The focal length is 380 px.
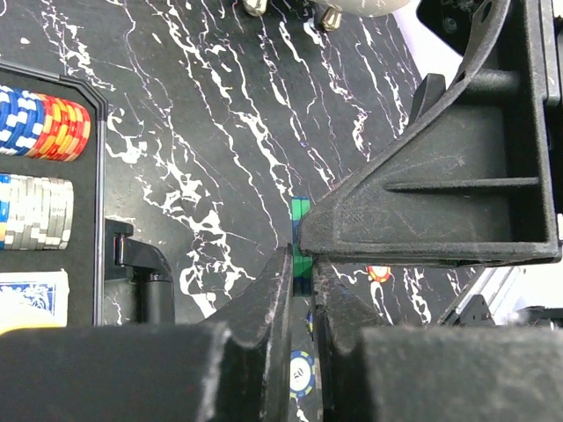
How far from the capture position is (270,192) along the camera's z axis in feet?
1.240

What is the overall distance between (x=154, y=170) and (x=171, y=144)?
3.0cm

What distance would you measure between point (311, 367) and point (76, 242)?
0.231 meters

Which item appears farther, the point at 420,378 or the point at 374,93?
the point at 374,93

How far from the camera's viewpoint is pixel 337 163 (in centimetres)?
45.0

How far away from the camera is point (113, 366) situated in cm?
3.3

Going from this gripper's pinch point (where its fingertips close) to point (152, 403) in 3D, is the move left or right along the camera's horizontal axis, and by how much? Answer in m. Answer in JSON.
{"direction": "left", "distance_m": 0.019}

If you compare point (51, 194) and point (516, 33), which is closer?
point (516, 33)

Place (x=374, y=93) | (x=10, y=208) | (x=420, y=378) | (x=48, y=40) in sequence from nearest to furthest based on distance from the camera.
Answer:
(x=420, y=378) < (x=10, y=208) < (x=48, y=40) < (x=374, y=93)

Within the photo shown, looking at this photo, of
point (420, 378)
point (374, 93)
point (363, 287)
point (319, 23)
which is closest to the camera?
point (420, 378)

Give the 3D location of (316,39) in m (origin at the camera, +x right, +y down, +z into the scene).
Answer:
(0.046, -0.222, 0.489)

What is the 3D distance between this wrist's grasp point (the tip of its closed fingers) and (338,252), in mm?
25

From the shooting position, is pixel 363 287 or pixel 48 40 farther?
pixel 363 287

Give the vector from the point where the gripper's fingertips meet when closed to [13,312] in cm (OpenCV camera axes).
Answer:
(-13.6, 2.9, 3.9)

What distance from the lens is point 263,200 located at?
1.215ft

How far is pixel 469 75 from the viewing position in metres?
0.129

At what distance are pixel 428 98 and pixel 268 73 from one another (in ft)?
0.882

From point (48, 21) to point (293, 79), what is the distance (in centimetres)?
23.9

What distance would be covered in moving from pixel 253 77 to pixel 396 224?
0.320 m

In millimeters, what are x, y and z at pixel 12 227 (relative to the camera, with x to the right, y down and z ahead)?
(-130, 8, 192)

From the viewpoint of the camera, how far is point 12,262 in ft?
0.651

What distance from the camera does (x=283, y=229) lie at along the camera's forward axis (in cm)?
37.6

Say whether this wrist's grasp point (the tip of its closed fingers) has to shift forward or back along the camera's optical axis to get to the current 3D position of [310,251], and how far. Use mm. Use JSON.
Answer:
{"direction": "back", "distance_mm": 21}

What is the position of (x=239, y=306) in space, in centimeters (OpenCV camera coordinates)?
(-1.0, 2.3, 9.2)

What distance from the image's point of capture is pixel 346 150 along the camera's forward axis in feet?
1.528

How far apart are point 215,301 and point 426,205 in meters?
0.225

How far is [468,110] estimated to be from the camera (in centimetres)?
13.5
